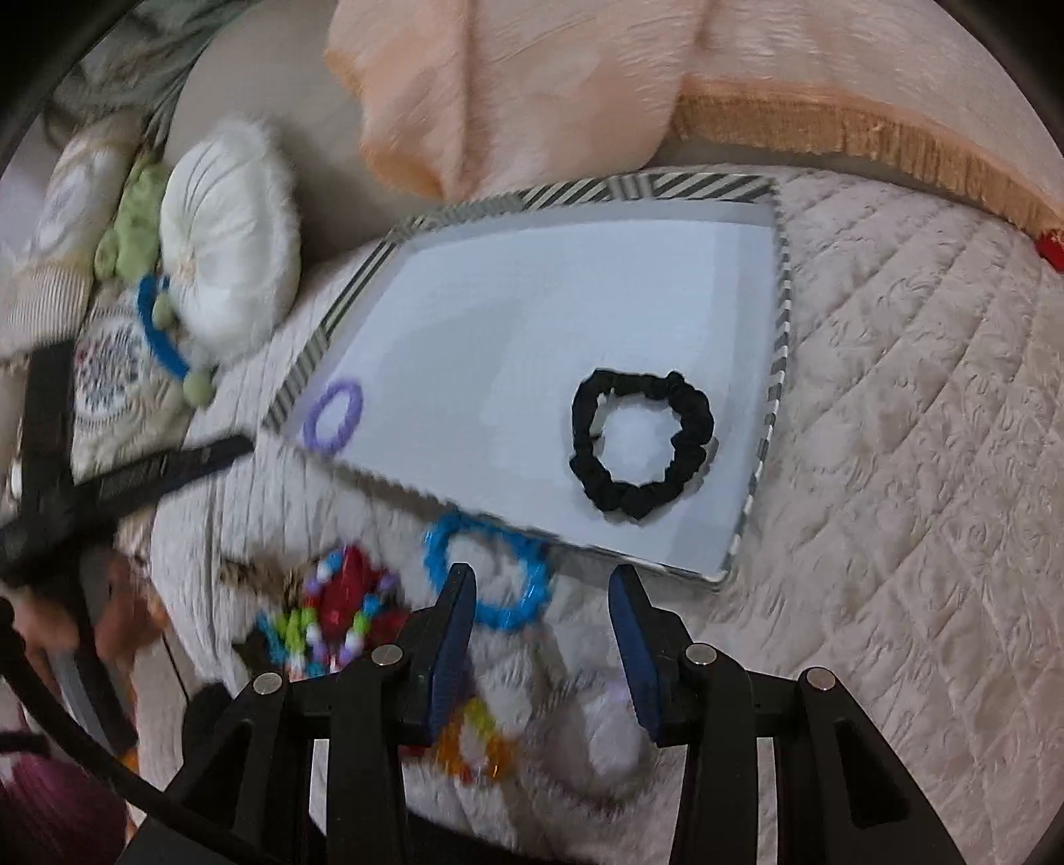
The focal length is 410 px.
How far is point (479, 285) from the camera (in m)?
0.274
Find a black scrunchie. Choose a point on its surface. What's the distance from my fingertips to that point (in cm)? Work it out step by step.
Where the fingertips would meet: at (538, 585), depth: about 12.9 cm
Black scrunchie: at (607, 494), depth: about 16.2 cm
Forward = object depth - fingertip depth = 16.2 - 12.9 = 3.3 cm
Right of the fingertips: about 2.8 cm
Down from the fingertips: about -2.8 cm
Total distance = sqrt(forward^2 + right^2 + down^2) = sqrt(3.3^2 + 2.8^2 + (-2.8)^2) = 5.2 cm
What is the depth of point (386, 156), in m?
0.294
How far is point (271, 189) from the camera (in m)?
0.334
